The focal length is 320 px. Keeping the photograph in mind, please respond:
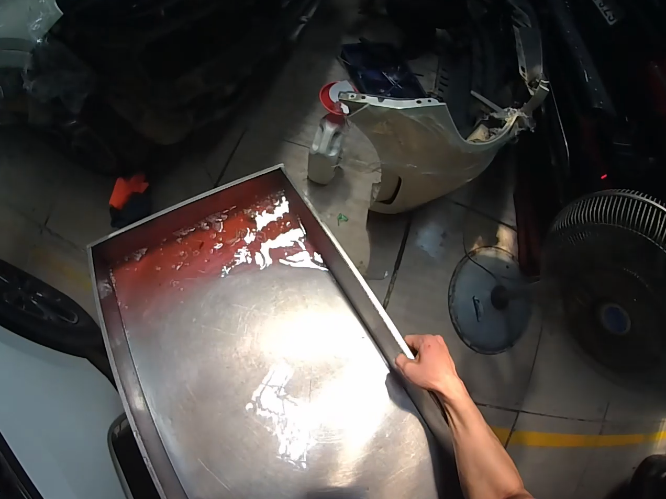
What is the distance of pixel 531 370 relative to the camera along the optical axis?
1.220 m

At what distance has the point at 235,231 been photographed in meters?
0.669

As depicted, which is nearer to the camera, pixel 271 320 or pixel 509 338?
pixel 271 320

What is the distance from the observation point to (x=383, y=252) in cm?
128.0

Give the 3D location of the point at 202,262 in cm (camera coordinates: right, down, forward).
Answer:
(-27.0, 3.0, 63.6)

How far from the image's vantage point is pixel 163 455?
43.1cm

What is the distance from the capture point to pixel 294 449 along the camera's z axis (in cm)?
48.6

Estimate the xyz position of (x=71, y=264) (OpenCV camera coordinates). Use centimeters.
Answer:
(-113.7, 8.3, 107.2)

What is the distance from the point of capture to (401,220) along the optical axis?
1.330 m

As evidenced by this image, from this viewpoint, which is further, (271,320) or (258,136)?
(258,136)

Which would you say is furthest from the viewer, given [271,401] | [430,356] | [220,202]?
[220,202]

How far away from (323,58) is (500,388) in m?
1.862

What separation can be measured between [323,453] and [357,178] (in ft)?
3.576

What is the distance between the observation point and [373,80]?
4.842ft

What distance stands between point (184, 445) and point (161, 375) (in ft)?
0.473

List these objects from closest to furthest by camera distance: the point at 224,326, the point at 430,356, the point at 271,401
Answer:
the point at 430,356 → the point at 271,401 → the point at 224,326

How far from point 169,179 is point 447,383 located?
1.228 m

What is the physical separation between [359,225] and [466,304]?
0.557 m

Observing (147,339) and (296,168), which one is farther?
(296,168)

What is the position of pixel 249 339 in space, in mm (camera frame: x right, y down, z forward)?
(-154, 171, 575)

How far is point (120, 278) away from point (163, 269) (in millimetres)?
105

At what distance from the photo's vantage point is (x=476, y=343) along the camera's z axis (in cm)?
121.7

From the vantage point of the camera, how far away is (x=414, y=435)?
1.652 feet
